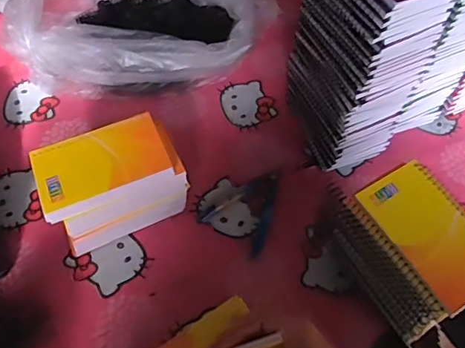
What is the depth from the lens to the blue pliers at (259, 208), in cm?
60.9
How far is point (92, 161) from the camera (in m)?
0.513
